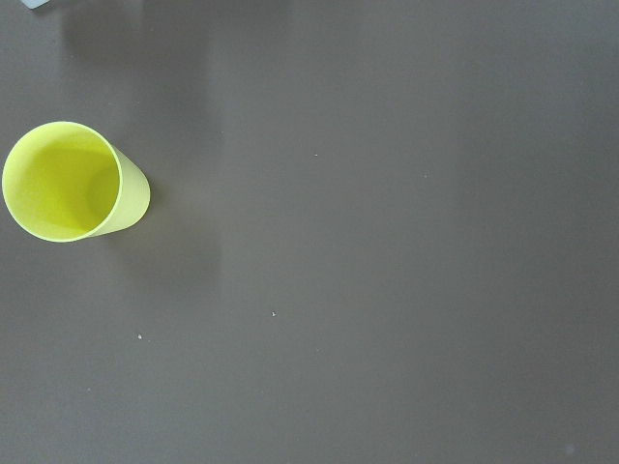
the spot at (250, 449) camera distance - 357 mm
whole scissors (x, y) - not visible
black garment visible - NO
